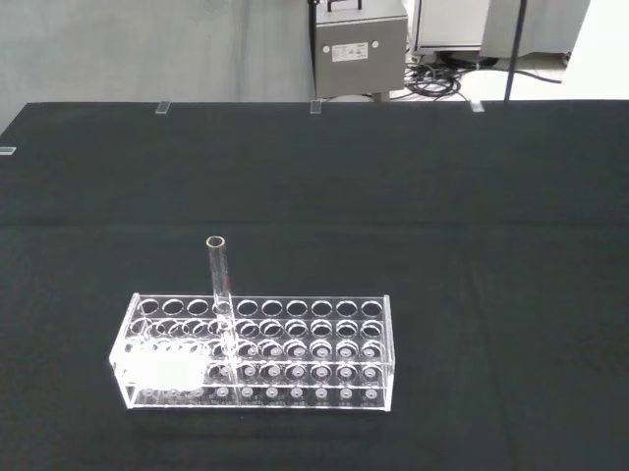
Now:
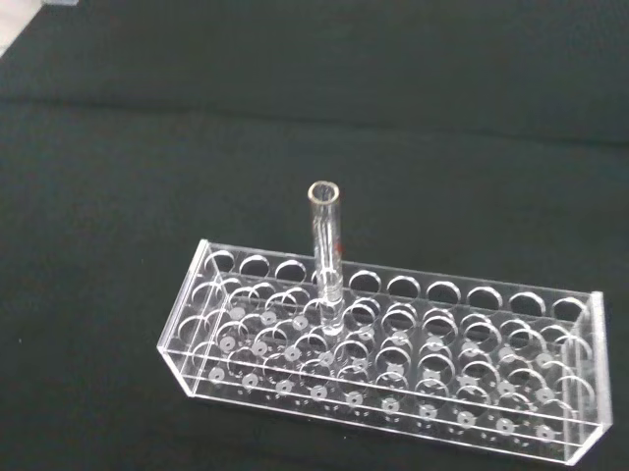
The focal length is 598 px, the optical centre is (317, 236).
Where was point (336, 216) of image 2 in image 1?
[224, 256]
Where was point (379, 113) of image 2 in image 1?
[254, 214]
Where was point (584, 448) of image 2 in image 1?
[389, 390]
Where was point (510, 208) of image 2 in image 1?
[345, 266]
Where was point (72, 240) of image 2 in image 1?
[27, 318]
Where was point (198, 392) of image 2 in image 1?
[136, 401]
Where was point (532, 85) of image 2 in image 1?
[356, 191]
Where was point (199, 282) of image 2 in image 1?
[135, 318]
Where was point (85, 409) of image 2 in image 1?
[50, 425]
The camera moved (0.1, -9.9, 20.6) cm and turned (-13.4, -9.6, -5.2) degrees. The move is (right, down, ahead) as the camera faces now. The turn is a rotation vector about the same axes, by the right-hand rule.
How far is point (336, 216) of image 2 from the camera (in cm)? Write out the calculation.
In image 1: (224, 256)
Lens distortion: small
Corrected for the turn = (224, 256) rotated by (13.4, 9.6, 5.2) degrees = (329, 111)
Parallax in y = 111 - 216 = -105 px
Pixels from centre = 111 - 236 = -125 px
Depth = (focal length * move down - pixels from centre * move ahead) / parallax = (598 * (-9.9) - (-125) * 20.6) / (-105) = (-5920.2 - (-2575)) / (-105) = -3345.2 / (-105) = 31.9 cm
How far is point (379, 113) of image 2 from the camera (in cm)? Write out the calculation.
In image 1: (254, 214)
Lens distortion: small
Corrected for the turn = (254, 214) rotated by (13.4, 9.6, 5.2) degrees = (363, 69)
Parallax in y = 69 - 113 = -44 px
Pixels from centre = 69 - 236 = -167 px
Depth = (focal length * move down - pixels from centre * move ahead) / parallax = (598 * (-9.9) - (-167) * 20.6) / (-44) = (-5920.2 - (-3440.2)) / (-44) = -2480 / (-44) = 56.4 cm
